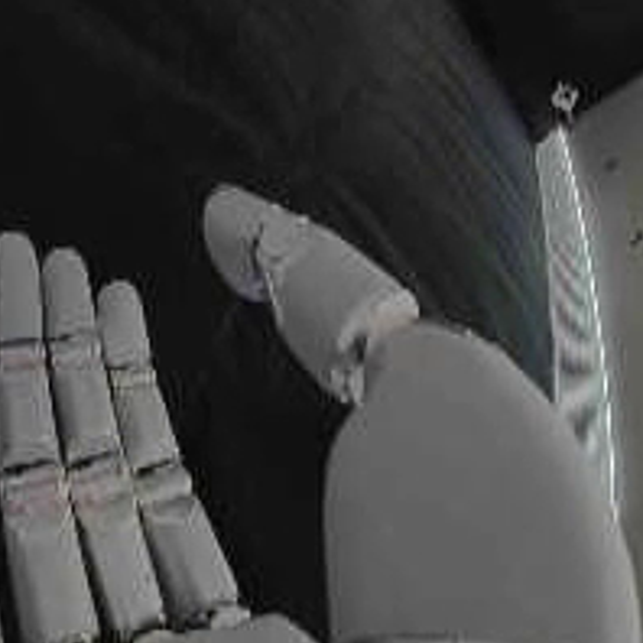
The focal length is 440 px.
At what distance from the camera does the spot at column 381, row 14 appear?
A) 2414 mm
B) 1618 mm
B
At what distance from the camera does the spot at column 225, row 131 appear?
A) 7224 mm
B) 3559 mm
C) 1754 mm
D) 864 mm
D
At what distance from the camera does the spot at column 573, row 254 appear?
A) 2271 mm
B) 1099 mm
A
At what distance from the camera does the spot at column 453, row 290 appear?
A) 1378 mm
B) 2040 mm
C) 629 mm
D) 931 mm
A
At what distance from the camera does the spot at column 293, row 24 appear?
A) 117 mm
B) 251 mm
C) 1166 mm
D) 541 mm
C
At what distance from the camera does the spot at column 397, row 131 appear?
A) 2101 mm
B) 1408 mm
B
